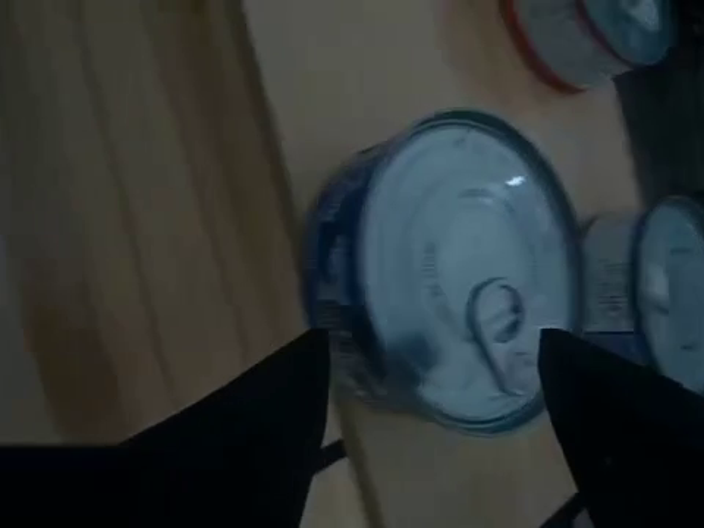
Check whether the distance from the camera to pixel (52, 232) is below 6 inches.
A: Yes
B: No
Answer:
B
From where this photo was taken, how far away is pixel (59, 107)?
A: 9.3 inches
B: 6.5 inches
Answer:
A
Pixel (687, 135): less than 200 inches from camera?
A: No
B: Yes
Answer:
B
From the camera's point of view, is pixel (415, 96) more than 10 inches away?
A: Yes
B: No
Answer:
B
